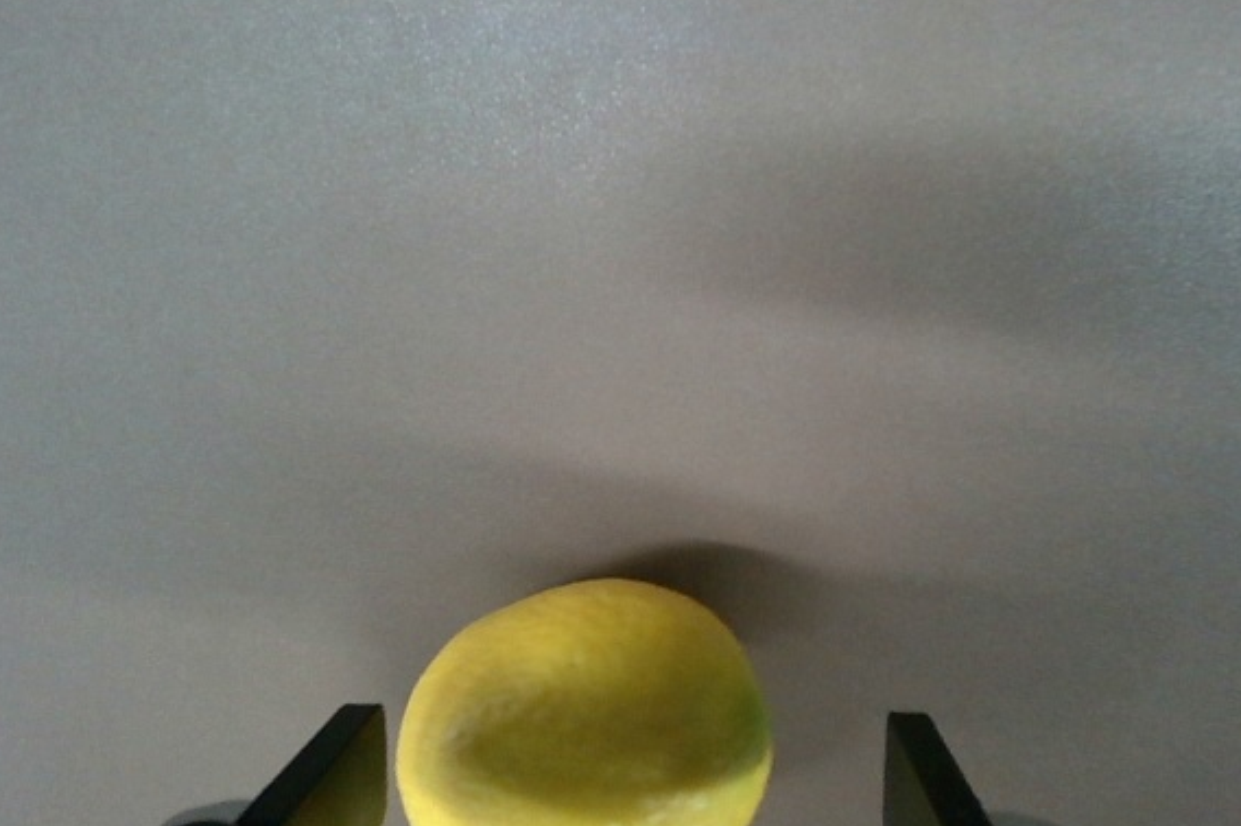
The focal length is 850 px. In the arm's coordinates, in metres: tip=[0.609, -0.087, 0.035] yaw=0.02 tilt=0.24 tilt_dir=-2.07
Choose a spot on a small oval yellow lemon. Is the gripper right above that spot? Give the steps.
Small oval yellow lemon: pixel (586, 748)
Going straight down, the gripper lands at: (637, 753)
Offset right in the picture ≈ -0.006 m
Offset up in the picture ≈ 0.013 m
Picture right, in the arm's axes = (cos(yaw), sin(yaw)) = (cos(0.02), sin(0.02)) = (1.000, 0.020)
Picture up, in the arm's axes = (-sin(yaw), cos(yaw)) = (-0.020, 1.000)
Move = offset right × picture right + offset up × picture up = -0.006 × (1.000, 0.020) + 0.013 × (-0.020, 1.000) = (-0.006, 0.013) m
Goal = tip + move = (0.609, -0.087) + (-0.006, 0.013) = (0.603, -0.074) m
Length of the move = √((-0.006)² + 0.013²) = 0.014 m
Lined up (within 0.02 m)? 0.014 < 0.02, so yes
